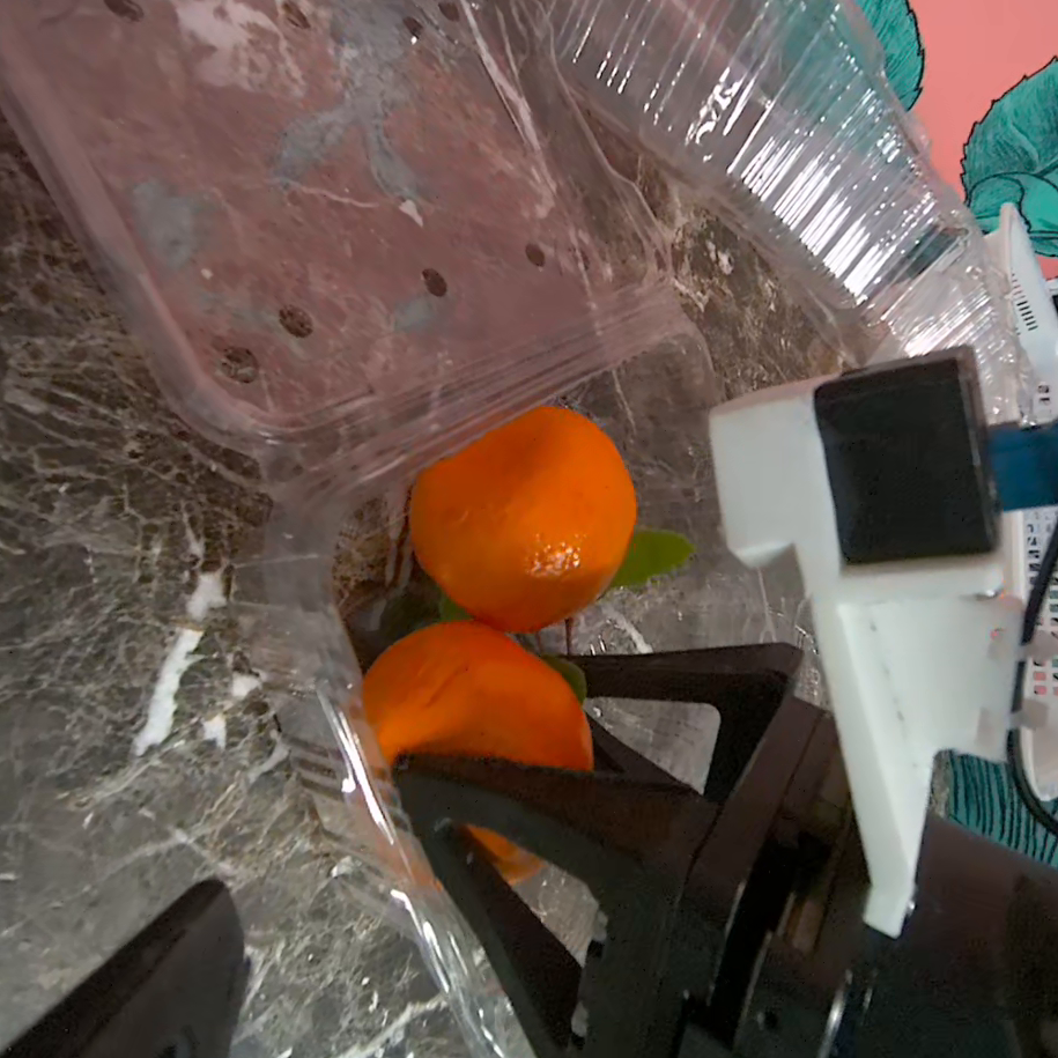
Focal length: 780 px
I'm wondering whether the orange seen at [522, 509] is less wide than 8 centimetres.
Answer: yes
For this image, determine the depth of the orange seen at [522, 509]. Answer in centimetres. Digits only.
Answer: 18.4
